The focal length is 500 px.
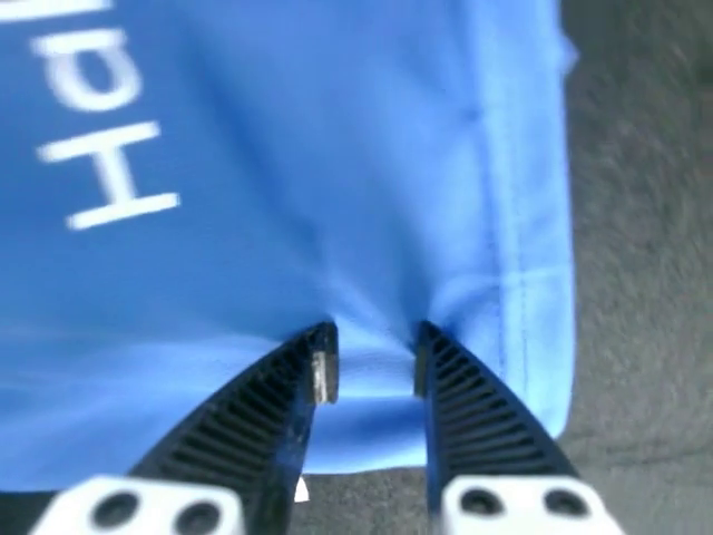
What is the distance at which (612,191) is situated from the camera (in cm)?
13.6

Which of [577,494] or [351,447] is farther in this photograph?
[351,447]

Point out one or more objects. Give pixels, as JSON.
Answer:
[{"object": "blue shirt", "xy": [280, 167]}]

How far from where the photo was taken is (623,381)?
0.16 metres

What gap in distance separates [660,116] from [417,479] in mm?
131

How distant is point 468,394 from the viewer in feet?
0.34

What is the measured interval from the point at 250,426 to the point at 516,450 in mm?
48

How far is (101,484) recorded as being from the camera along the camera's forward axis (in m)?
0.08

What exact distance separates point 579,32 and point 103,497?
5.37 inches

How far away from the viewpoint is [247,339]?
0.461ft

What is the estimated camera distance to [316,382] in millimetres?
123

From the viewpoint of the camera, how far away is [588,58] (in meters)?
0.12

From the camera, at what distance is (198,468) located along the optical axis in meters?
0.08

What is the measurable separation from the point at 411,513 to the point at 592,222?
0.372 ft

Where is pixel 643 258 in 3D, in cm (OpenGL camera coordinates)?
(7.7, 0.3, -14.2)

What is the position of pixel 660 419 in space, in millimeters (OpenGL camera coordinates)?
(93, -48, -161)

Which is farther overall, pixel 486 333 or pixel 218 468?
pixel 486 333

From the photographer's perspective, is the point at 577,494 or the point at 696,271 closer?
the point at 577,494
